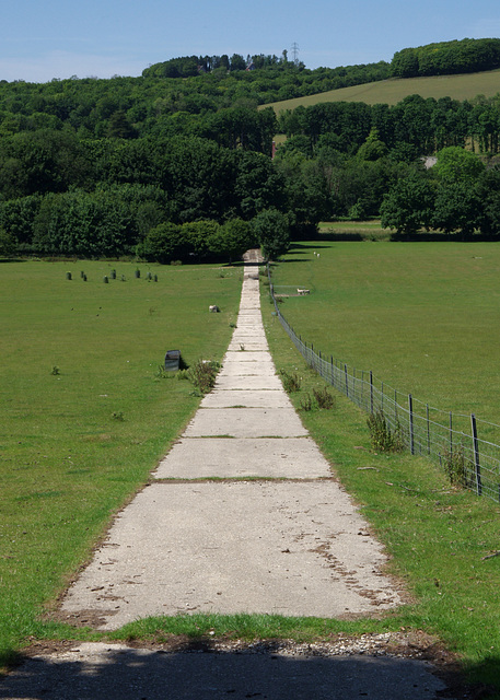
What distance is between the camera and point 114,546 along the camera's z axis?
1173 cm

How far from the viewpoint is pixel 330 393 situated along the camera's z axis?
1242 inches

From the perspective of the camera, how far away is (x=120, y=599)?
9422mm

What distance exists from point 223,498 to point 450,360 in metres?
29.6

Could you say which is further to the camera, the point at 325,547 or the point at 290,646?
the point at 325,547

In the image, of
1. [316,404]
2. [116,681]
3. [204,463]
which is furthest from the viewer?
[316,404]

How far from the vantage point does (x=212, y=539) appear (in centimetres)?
1197

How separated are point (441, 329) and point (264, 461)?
40960 millimetres

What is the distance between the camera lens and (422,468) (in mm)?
17625

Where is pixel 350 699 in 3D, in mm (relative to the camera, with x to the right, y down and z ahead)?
(908, 3152, 6762)

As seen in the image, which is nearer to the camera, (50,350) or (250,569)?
(250,569)

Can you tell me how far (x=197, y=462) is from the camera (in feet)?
61.5

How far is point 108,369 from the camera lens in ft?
132

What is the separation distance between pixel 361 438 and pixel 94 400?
12996mm

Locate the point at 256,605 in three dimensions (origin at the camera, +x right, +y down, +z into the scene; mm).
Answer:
(80, 3124, 9172)

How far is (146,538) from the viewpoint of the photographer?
12117 millimetres

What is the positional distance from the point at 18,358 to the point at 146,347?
841 centimetres

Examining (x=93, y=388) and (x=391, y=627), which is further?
(x=93, y=388)

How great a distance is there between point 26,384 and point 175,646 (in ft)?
95.9

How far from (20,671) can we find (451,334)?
49874 mm

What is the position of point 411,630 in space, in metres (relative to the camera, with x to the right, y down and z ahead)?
(1.78, 3.09, 8.27)

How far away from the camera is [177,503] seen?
1445 centimetres

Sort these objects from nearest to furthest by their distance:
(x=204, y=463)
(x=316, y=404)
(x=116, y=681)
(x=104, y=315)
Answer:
(x=116, y=681)
(x=204, y=463)
(x=316, y=404)
(x=104, y=315)
